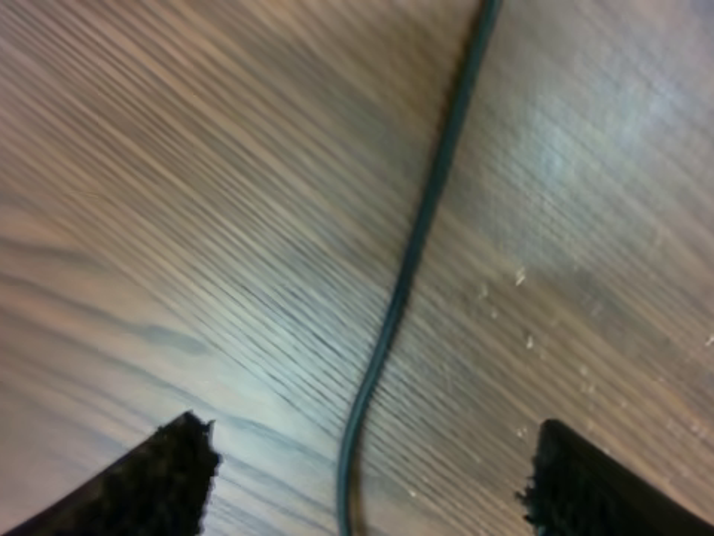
Operator: In terms of depth, which comes first from the camera: the spot at pixel (421, 268) or the spot at pixel (162, 413)?
Robot: the spot at pixel (421, 268)
Operator: Distance of the spot at pixel (232, 84) from the lens? (Unit: centimeters) Roughly is fine.
Robot: 13cm
Operator: Can you estimate how far the spot at pixel (225, 431) is from the spot at pixel (430, 128)? (Unit: centimeters) Roughly is fine.
Robot: 12cm
